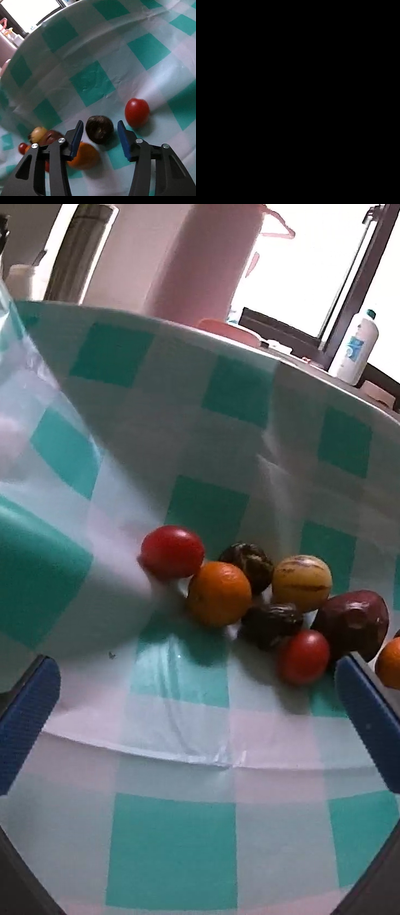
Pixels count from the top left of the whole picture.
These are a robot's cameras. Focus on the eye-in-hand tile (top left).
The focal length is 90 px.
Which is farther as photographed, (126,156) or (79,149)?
(79,149)

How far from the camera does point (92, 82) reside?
5.61 inches

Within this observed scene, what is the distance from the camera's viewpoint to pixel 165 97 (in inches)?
3.93

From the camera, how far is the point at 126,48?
12.8cm

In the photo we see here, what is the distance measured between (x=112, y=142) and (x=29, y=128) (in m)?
0.195

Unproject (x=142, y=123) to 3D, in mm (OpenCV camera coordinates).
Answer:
(56, 32, 103)

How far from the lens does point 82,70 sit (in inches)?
5.54

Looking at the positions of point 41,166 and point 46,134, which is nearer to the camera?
point 41,166

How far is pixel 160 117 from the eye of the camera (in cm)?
10.7

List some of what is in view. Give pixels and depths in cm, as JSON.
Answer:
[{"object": "red tomato", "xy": [137, 112], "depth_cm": 10.2}, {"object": "orange", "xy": [83, 157], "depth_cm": 9.5}, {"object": "dark brown fruit", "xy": [99, 131], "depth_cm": 11.7}]

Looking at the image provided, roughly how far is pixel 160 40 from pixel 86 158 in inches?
8.18

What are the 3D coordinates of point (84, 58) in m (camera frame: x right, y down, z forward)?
(-0.021, -0.063, 0.137)

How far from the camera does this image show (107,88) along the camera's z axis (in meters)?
0.140

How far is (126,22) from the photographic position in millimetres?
118

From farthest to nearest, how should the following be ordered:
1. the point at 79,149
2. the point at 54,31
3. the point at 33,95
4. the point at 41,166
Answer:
1. the point at 33,95
2. the point at 54,31
3. the point at 79,149
4. the point at 41,166

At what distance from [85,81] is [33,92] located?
111 mm

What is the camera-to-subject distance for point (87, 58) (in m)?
0.137

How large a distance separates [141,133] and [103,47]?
14.2 cm
